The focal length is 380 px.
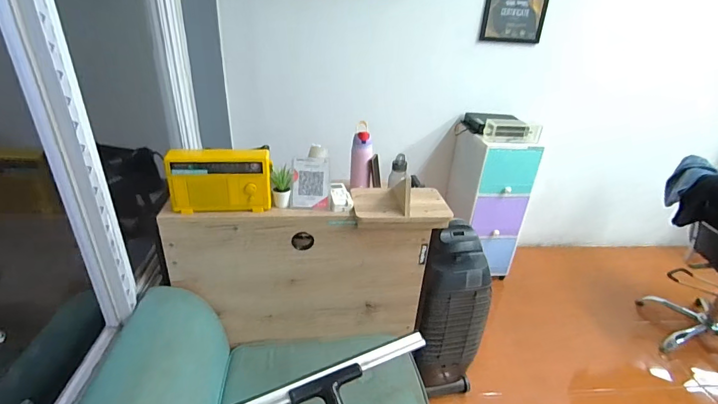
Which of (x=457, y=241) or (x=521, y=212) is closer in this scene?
(x=457, y=241)

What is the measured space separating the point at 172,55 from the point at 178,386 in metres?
1.189

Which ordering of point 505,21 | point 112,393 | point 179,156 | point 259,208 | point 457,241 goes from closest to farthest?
point 112,393 < point 179,156 < point 259,208 < point 457,241 < point 505,21

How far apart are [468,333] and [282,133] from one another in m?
1.750

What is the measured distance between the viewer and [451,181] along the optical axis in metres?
2.507

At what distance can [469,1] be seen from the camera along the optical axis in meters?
2.148

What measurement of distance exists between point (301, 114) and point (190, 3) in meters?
0.993

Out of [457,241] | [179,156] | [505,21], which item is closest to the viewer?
[179,156]

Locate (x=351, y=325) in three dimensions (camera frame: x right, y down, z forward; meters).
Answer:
(-0.029, 0.469, 1.428)

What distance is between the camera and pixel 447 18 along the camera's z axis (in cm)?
224.7

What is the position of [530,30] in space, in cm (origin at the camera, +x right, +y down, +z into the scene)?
(100.8, -100.8, 221.8)

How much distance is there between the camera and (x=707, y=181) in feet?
5.634

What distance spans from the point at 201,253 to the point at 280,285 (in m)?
0.276

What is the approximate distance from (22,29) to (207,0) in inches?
79.98

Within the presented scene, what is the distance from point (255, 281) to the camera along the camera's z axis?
4.088ft

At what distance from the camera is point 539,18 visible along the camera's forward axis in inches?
85.80

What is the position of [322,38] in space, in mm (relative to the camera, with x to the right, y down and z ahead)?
(-233, -1050, 2424)

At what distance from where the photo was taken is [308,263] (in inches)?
48.80

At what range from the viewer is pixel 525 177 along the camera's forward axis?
2.142 metres

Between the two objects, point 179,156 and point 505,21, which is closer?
point 179,156

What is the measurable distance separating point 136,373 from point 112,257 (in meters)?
0.307

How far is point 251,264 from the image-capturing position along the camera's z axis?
3.953 ft

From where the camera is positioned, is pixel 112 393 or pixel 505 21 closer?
pixel 112 393
